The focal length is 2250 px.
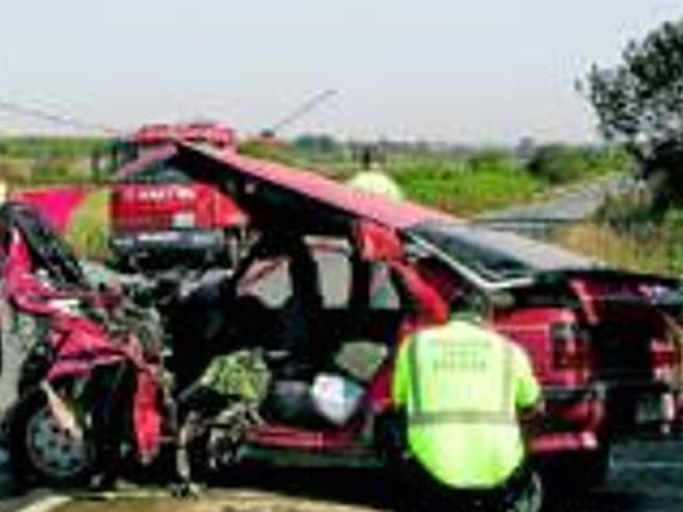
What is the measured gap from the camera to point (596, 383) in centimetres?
1056

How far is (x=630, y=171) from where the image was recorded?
5514 centimetres

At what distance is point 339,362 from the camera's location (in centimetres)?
1128

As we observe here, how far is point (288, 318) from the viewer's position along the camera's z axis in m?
11.8

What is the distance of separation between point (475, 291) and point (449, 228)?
37.5 inches

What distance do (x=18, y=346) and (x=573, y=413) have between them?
1075 cm

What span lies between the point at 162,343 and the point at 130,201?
24.7m

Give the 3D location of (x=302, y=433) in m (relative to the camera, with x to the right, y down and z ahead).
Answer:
(-0.19, 0.87, 10.97)

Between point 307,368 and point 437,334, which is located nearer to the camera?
point 437,334

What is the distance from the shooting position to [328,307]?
11.9 metres

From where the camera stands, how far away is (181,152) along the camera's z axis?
11299 mm

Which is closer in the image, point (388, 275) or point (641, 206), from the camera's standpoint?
point (388, 275)

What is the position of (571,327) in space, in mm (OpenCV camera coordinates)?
(1077, 337, 10611)

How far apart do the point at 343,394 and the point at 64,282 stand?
1.88 metres

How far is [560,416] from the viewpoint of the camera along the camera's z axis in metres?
10.5

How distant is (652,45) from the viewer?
170 ft

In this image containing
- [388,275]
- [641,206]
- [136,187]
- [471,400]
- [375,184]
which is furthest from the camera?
[641,206]

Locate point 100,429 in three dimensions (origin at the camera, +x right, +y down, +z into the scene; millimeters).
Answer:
(-1228, 882, 11442)

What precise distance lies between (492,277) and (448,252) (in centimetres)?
27

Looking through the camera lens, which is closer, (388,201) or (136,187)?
(388,201)

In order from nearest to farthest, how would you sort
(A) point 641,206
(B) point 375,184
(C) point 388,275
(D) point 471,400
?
1. (D) point 471,400
2. (C) point 388,275
3. (B) point 375,184
4. (A) point 641,206

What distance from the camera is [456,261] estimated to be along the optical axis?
35.6ft

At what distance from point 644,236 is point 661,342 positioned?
3001 centimetres
